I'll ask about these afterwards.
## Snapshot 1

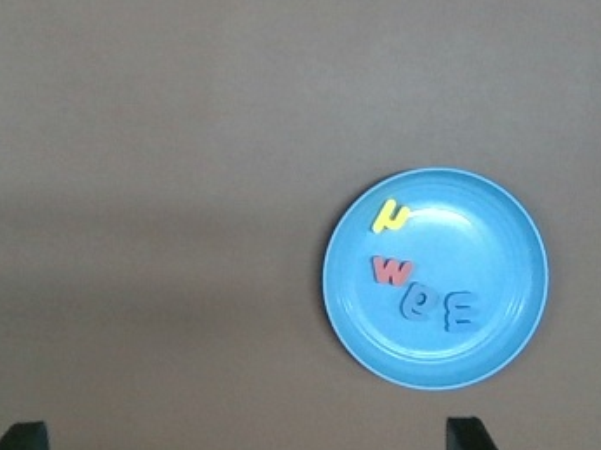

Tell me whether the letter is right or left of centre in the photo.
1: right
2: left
1
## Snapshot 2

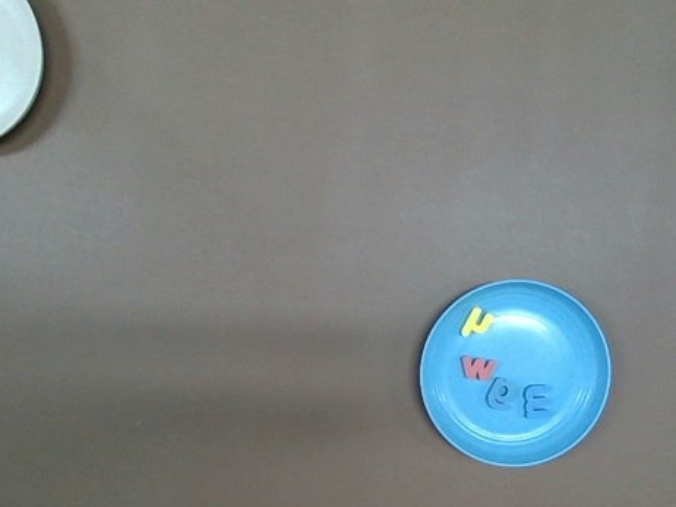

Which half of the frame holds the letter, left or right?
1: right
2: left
1
